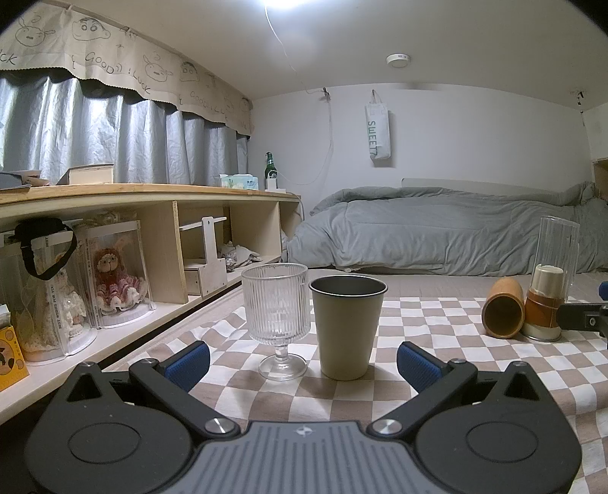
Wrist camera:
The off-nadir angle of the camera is 82°.
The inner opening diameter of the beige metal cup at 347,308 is 72 millimetres.
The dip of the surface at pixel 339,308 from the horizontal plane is 83°.
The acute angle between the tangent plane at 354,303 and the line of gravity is 8°.
